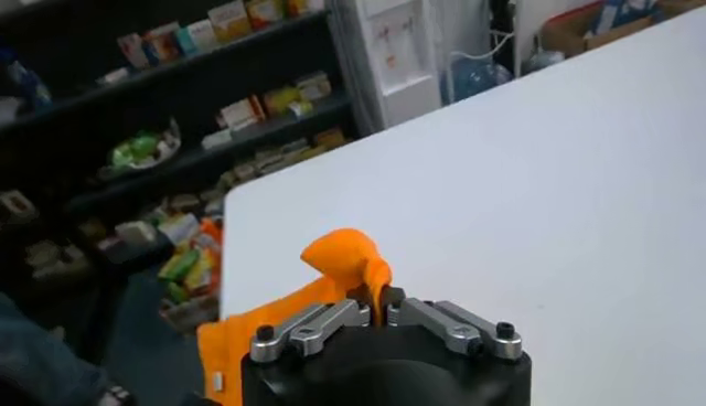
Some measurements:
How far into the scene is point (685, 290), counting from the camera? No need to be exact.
Approximately 31 centimeters.
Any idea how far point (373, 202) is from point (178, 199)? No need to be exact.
Best guess: 170 centimeters.
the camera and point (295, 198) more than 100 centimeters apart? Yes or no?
no
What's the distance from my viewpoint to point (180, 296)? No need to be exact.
Its depth is about 139 centimeters.
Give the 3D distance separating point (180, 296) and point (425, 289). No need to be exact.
Somewhere around 128 centimeters.
